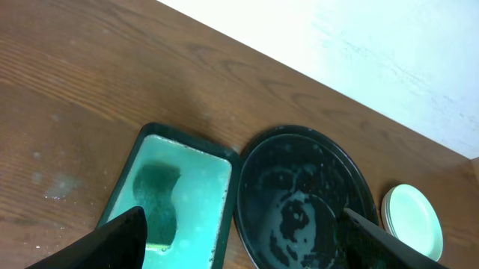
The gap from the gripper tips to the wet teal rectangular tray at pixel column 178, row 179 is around 14 inches.
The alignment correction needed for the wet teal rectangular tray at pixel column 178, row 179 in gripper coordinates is 4 inches left and 7 inches down.
